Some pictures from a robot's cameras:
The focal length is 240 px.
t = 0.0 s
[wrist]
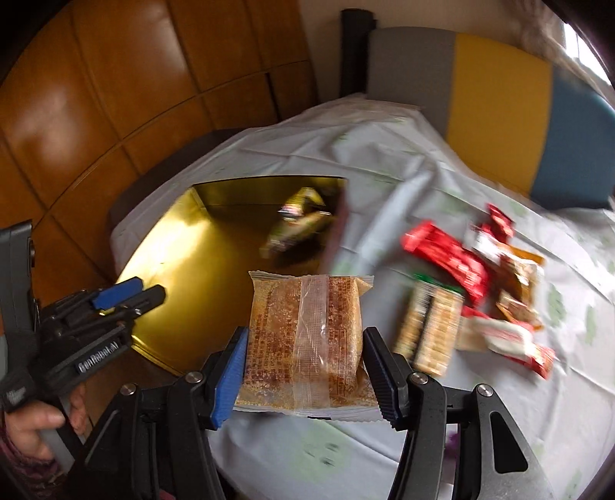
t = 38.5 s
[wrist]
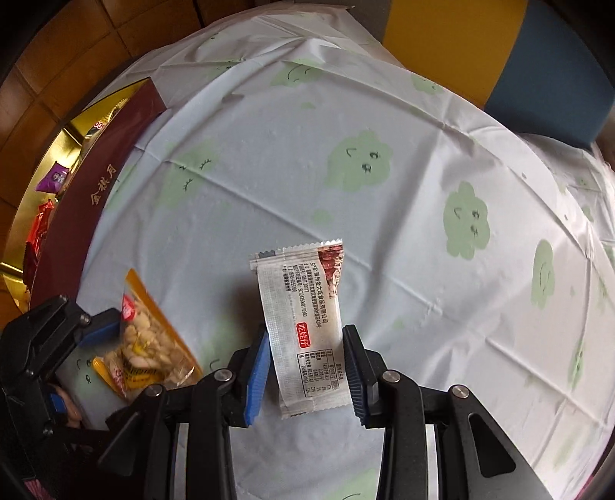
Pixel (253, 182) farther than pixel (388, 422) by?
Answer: Approximately 9.0 centimetres
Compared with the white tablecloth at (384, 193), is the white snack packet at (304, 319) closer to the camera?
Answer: Yes
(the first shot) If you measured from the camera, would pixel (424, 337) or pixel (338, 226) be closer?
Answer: Pixel (424, 337)
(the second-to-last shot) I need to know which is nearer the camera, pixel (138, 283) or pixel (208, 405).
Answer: Pixel (208, 405)
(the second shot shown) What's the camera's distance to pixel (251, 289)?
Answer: Approximately 13.7 centimetres
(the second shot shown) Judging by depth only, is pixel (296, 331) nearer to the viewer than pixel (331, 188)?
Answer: Yes
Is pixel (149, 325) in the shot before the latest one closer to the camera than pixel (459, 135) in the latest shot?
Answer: No
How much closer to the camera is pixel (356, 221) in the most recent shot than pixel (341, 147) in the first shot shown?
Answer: 27.9 centimetres
